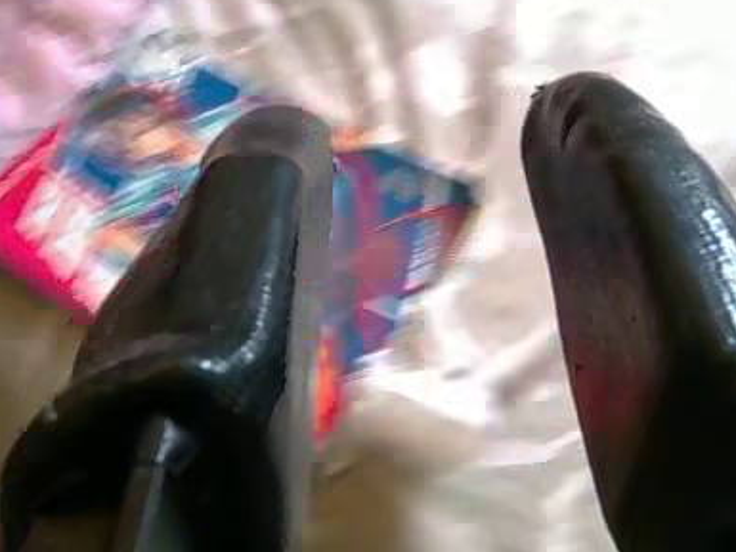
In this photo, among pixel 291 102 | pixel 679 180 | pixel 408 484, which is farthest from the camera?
pixel 291 102

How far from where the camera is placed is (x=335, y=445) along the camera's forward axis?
0.305 meters

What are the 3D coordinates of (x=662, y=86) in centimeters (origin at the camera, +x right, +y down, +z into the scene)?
(16.1, -10.3, 40.3)

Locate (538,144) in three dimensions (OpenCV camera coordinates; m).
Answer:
(0.021, -0.016, 0.092)

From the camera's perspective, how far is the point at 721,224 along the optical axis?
6.3cm

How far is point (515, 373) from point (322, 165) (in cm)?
25.3

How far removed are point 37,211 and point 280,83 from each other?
13.5 cm

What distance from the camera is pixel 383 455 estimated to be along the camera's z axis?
305 millimetres

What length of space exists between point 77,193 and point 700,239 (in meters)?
0.340

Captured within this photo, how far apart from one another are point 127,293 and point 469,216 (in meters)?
0.295

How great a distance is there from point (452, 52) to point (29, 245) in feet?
0.771

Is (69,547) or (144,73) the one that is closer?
(69,547)

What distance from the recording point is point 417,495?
300 mm

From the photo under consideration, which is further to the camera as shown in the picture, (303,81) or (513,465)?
(303,81)

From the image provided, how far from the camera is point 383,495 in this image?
30.0 centimetres

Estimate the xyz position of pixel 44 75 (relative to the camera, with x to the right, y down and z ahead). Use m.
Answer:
(-0.162, -0.101, 0.393)

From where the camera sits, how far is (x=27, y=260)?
34.2 centimetres

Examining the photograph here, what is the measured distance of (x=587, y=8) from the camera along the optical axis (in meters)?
0.436

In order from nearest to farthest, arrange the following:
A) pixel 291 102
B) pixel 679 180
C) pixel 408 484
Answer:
pixel 679 180 < pixel 408 484 < pixel 291 102

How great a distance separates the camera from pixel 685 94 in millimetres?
401

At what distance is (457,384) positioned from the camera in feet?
1.043

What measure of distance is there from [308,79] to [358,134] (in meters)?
0.048

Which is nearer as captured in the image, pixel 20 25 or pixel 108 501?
pixel 108 501
